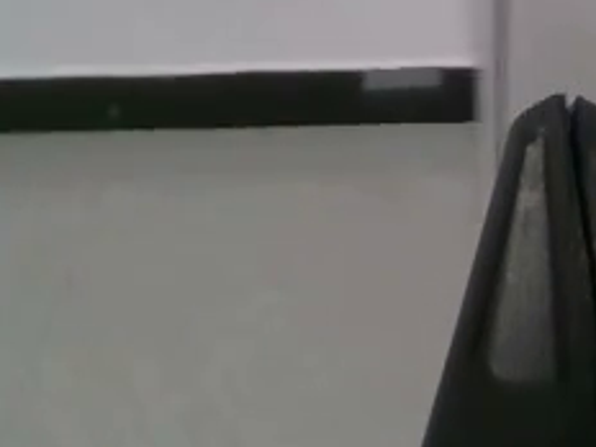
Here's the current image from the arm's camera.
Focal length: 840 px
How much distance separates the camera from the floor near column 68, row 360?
~855 mm
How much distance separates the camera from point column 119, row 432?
~799 mm
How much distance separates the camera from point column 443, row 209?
~895 mm
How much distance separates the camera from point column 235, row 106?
~988 mm
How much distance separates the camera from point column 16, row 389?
~847 mm
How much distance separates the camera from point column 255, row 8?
~911 mm
